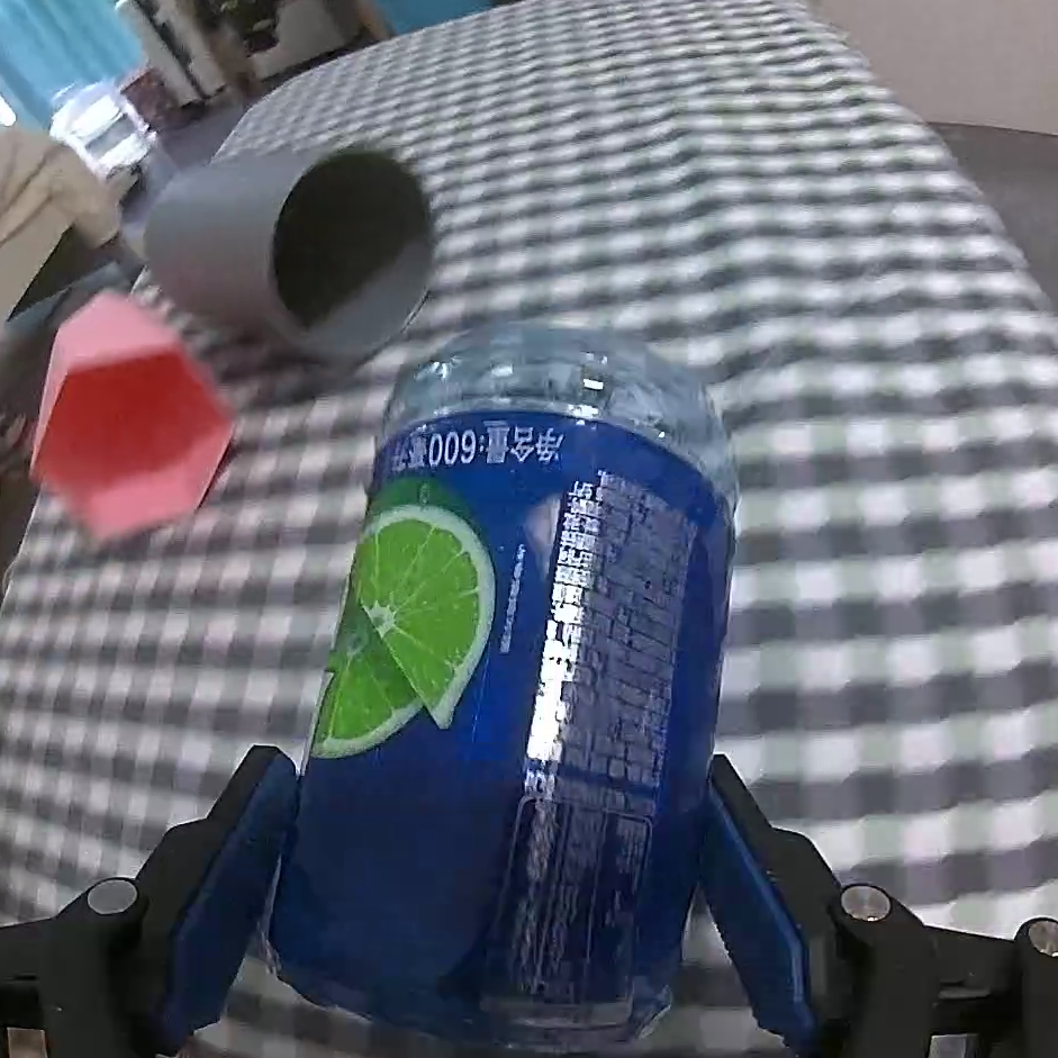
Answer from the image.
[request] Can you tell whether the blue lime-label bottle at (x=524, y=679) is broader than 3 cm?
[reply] yes
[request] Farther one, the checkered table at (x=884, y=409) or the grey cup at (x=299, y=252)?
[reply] The grey cup is the farther one.
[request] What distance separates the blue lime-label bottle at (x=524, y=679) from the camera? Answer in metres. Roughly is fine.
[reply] I'd say 0.09 m.
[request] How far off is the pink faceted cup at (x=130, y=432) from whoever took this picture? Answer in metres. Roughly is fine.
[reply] 0.20 m.
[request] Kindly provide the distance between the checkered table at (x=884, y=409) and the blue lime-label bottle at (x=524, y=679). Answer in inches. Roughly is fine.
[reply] My estimate is 5 in.
